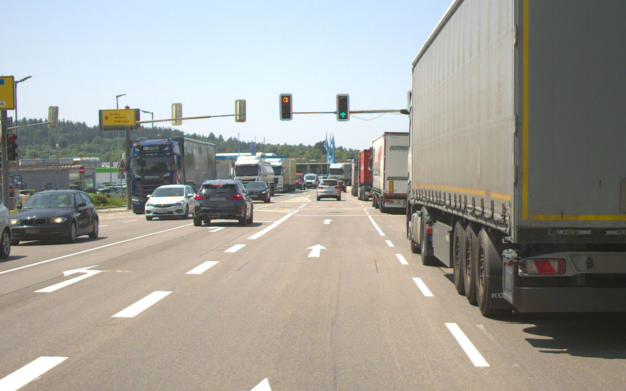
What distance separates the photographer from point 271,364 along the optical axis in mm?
9821

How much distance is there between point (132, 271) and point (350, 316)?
21.8ft

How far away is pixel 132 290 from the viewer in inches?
631

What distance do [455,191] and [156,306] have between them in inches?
199

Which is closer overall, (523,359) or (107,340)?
(523,359)

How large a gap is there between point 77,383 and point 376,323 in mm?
4720

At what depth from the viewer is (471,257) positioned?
15.9 meters

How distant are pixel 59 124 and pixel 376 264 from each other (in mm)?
52702

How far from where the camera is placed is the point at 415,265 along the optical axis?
21383 millimetres

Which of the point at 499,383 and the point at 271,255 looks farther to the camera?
the point at 271,255

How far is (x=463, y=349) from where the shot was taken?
10.9 metres

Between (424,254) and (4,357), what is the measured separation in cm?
1540

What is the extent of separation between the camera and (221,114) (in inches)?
2770

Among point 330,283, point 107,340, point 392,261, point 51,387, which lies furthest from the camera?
point 392,261

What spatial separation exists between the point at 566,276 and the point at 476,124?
4.43 meters

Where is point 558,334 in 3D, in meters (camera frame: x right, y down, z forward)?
(2.52, 1.42, 12.00)

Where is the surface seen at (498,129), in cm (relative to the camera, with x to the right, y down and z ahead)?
(196, -69, 1233)

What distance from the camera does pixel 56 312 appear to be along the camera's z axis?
13339 millimetres

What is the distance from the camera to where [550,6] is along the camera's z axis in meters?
9.93

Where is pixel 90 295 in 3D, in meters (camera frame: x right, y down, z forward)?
(-2.93, 1.31, 15.38)

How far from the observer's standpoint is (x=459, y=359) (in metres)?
10.3

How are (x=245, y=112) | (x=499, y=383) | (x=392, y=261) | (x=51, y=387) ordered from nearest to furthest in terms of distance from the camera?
(x=51, y=387)
(x=499, y=383)
(x=392, y=261)
(x=245, y=112)

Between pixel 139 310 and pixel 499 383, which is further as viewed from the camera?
pixel 139 310
